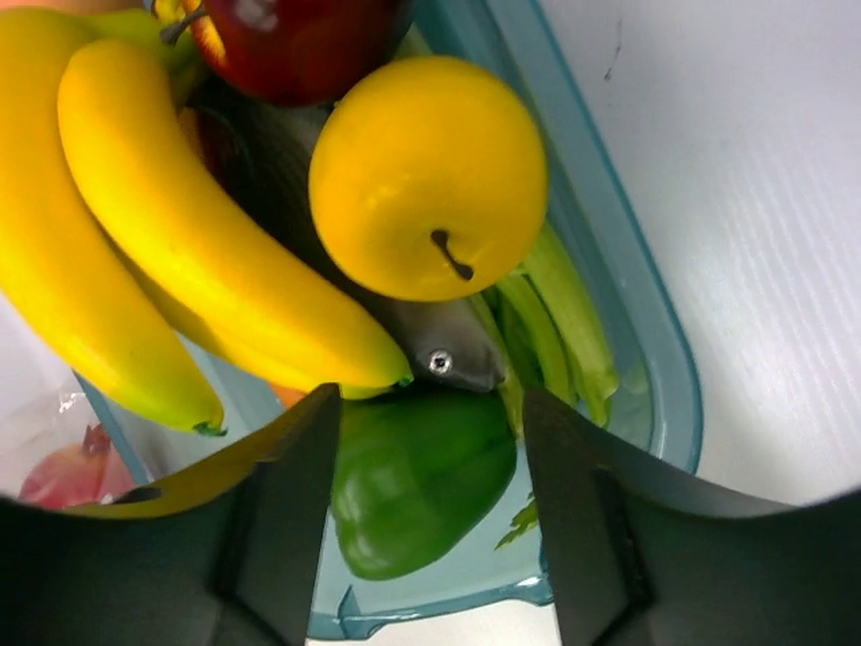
In OpenGL-style texture coordinates with v = 0 at the bottom of the image, which has the smaller v, the yellow fruit at (428, 174) or the green pepper at (417, 486)?

The green pepper

Which of the yellow fruit at (428, 174) or the green pepper at (417, 486) would a wiper moving downward from the image's top border reach sooner?

The yellow fruit

